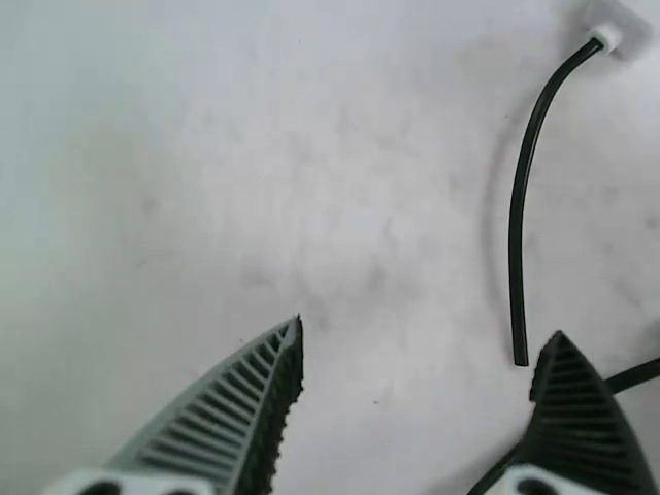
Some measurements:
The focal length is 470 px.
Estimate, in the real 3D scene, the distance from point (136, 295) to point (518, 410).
around 132 mm
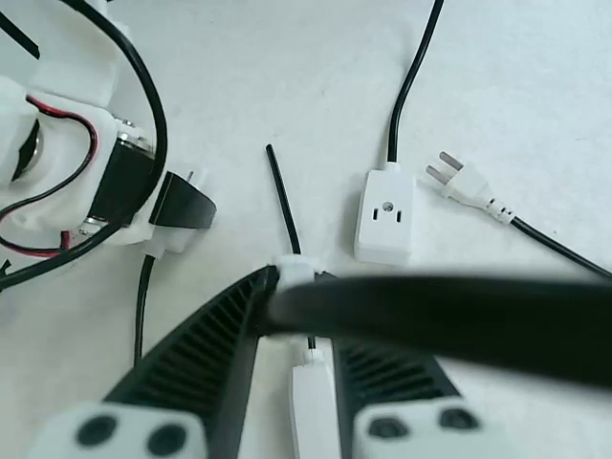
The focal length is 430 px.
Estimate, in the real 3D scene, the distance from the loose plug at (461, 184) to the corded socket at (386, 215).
around 43 mm
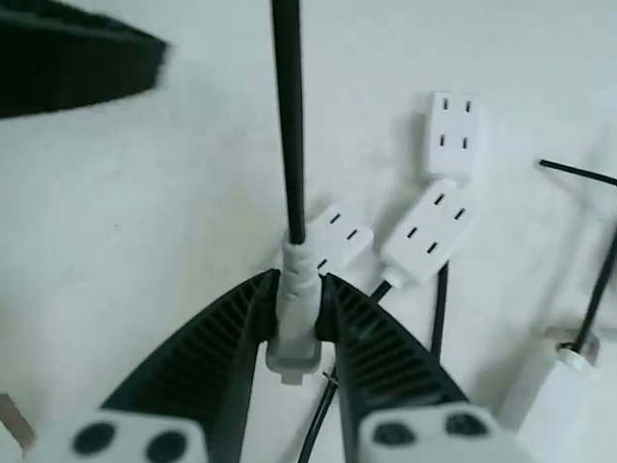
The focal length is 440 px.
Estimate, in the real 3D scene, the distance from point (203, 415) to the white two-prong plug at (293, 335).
around 46 mm
